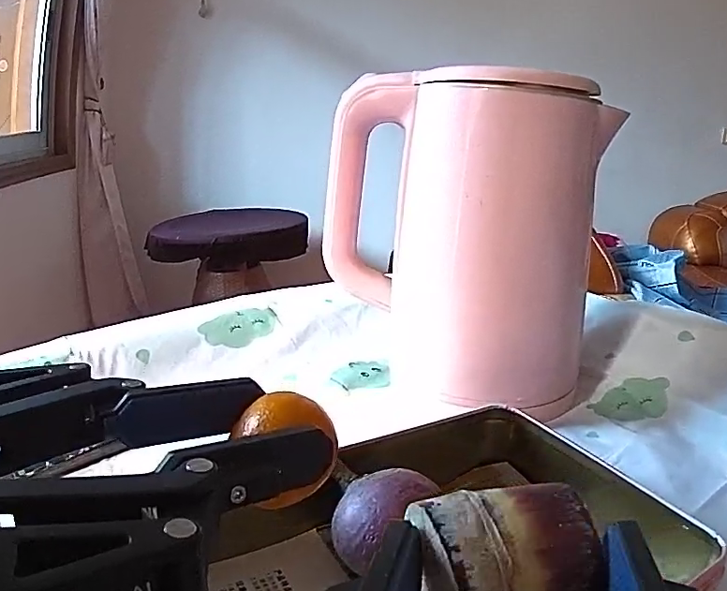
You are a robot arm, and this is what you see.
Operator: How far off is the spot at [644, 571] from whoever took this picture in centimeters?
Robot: 8.3 cm.
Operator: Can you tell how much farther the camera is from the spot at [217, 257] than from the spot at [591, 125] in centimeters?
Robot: 163.6 cm.
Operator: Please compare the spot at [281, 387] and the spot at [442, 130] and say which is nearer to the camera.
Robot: The spot at [442, 130].
